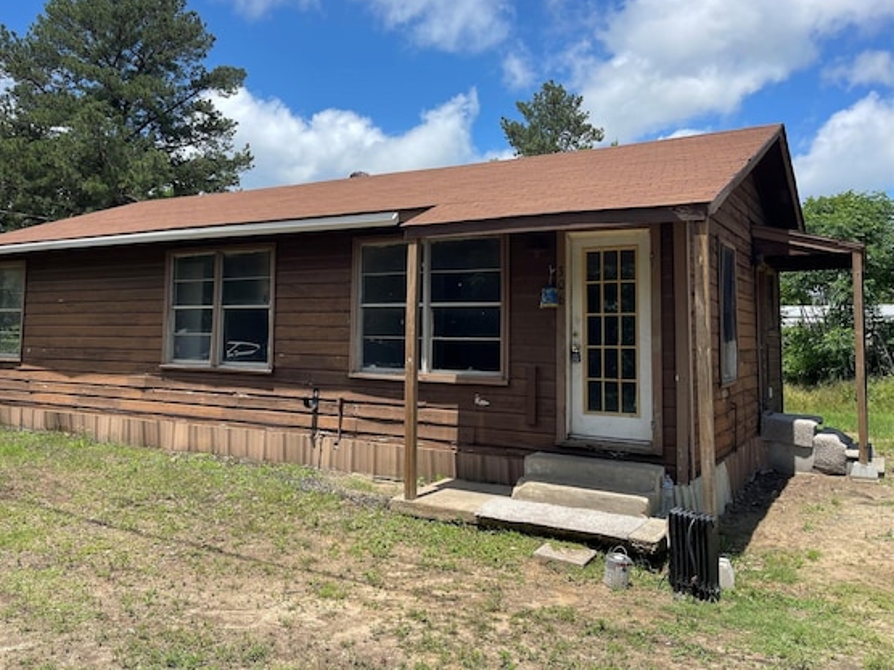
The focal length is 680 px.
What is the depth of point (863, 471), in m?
7.457
